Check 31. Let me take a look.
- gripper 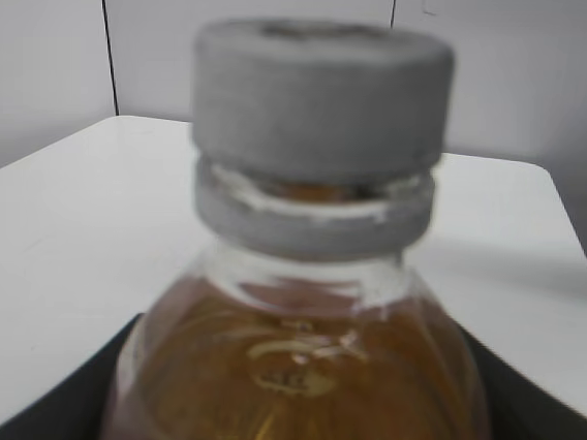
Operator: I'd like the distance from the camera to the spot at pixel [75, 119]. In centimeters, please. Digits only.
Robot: 66.7
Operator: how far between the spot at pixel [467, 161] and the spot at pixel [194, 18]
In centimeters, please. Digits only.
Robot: 38.3
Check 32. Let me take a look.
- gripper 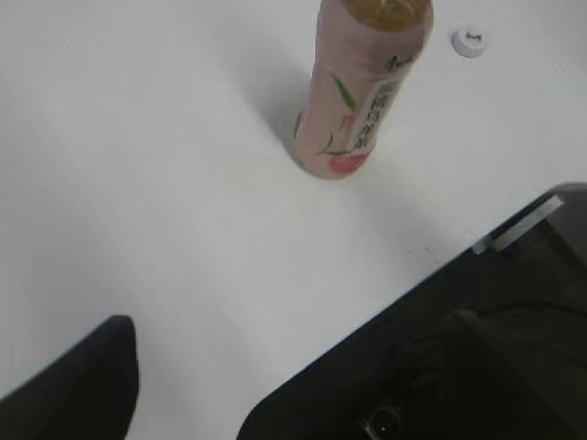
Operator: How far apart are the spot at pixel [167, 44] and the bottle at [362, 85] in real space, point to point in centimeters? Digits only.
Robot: 23.1
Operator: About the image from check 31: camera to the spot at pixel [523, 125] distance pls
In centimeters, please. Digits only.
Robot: 60.2
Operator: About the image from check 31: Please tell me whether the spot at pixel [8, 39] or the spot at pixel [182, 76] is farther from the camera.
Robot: spot at pixel [182, 76]
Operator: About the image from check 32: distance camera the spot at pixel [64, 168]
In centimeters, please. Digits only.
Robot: 39.2
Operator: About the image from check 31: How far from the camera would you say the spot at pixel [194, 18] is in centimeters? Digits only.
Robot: 64.2
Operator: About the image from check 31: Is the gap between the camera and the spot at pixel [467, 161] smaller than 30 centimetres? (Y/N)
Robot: N
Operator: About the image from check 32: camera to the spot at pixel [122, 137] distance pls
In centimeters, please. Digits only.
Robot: 40.6
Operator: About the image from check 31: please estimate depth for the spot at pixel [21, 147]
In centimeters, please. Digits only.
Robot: 59.9
